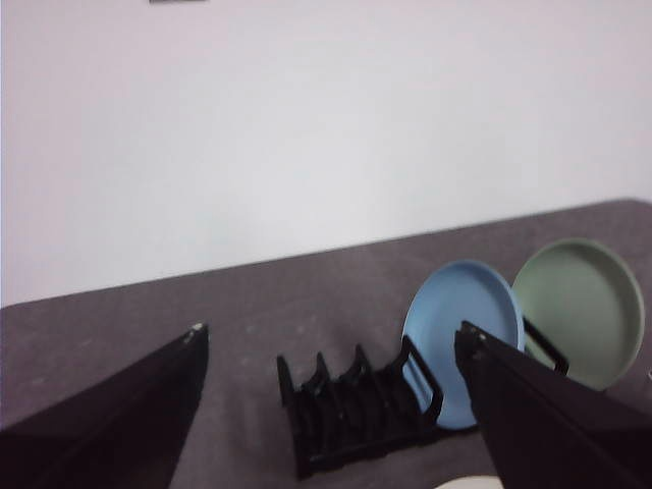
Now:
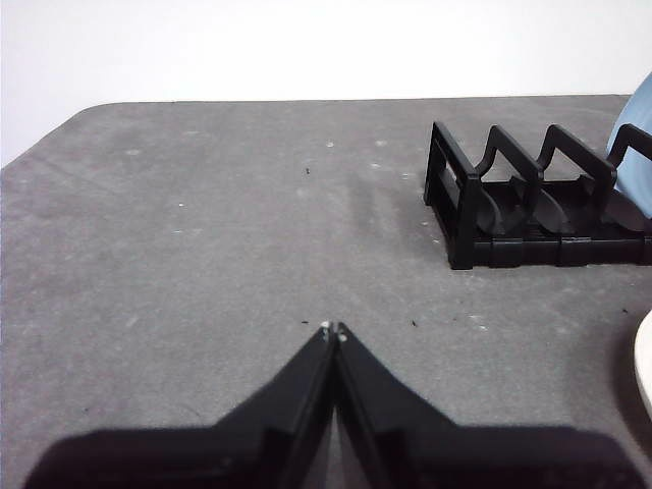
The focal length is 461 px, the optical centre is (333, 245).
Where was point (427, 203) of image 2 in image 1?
[283, 407]
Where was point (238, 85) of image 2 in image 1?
[124, 272]
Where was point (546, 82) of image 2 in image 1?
[378, 230]
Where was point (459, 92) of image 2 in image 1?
[313, 247]
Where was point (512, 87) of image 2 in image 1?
[353, 237]
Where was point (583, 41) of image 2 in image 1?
[399, 200]
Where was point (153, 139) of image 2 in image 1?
[53, 357]
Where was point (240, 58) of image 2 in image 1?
[123, 252]
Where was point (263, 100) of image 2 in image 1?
[148, 279]
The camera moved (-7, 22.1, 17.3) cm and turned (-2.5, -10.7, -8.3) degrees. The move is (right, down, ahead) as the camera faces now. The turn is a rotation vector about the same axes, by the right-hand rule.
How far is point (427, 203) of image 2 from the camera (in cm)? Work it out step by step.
Match in image 1: (283, 407)
Lens distortion: small
With the camera's turn undone = (283, 407) rotated by (2.5, 10.7, 8.3) degrees = (348, 381)
Disparity in y = 381 - 203 = 178 px
Pixels from centre = 381 - 245 = 136 px
Depth = (focal length * move down - pixels from centre * move ahead) / disparity = (461 * 22.1 - 136 * 17.3) / 178 = (10188.1 - 2352.8) / 178 = 7835.3 / 178 = 44.0 cm
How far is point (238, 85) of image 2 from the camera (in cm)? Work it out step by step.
Match in image 1: (124, 272)
Lens distortion: small
With the camera's turn undone = (124, 272) rotated by (2.5, 10.7, 8.3) degrees = (220, 228)
Disparity in y = 228 - 85 = 143 px
Pixels from centre = 228 - 245 = -17 px
Depth = (focal length * move down - pixels from centre * move ahead) / disparity = (461 * 22.1 - (-17) * 17.3) / 143 = (10188.1 - (-294.1)) / 143 = 10482.2 / 143 = 73.3 cm
